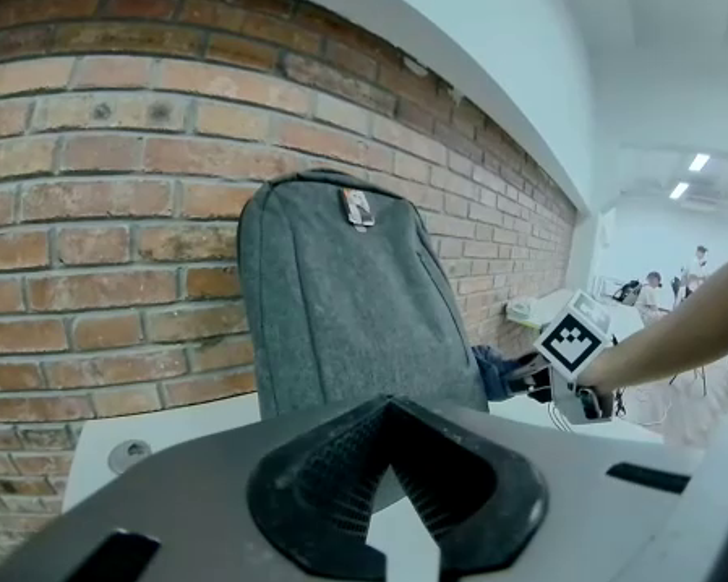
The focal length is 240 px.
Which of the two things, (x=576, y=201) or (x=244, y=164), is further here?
(x=576, y=201)

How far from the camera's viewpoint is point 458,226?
0.635 meters

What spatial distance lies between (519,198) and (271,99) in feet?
3.077

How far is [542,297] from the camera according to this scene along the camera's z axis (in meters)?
1.279

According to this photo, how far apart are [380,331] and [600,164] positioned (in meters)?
2.455

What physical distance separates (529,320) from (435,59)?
924 millimetres

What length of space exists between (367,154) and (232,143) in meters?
0.239

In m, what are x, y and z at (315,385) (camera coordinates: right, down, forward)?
(-0.041, 0.078, 0.197)

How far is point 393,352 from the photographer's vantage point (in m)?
0.234

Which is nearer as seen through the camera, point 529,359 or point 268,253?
point 268,253

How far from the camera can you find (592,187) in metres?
1.395

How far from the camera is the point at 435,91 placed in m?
0.470

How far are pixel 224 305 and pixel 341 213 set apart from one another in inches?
8.91

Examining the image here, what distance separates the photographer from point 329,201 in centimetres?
33.6

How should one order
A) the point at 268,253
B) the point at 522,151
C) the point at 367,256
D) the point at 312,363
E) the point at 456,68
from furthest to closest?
the point at 522,151 > the point at 456,68 > the point at 367,256 > the point at 268,253 > the point at 312,363

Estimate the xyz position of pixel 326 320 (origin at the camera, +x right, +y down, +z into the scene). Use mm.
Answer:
(-35, 27, 226)

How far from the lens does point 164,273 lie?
0.295m

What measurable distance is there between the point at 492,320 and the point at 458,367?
2.481 ft

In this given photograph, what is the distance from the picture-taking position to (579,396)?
0.228 m

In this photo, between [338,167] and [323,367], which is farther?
[338,167]

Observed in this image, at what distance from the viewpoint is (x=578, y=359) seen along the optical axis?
0.212 meters

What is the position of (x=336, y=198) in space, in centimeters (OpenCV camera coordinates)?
(-4.2, -13.5, 34.4)

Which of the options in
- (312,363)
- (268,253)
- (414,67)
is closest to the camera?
(312,363)
